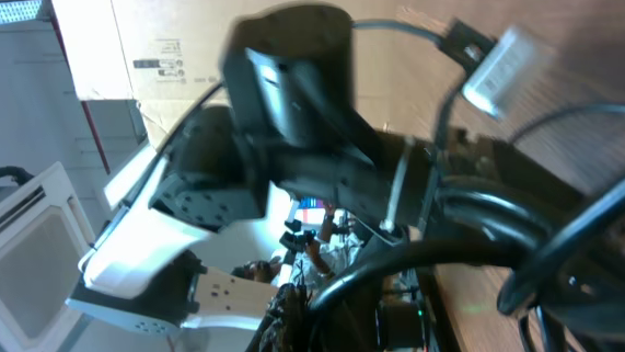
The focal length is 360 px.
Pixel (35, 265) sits 2.00 metres from the camera.
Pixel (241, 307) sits 0.44 metres from the camera.
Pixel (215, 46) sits 1.01 metres from the camera.
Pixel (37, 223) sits 2.05 metres from the camera.
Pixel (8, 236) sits 1.88 metres from the camera.
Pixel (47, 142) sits 3.09 metres from the camera.
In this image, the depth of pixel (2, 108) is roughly 2.74 metres.
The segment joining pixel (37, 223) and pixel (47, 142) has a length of 1.39 metres.
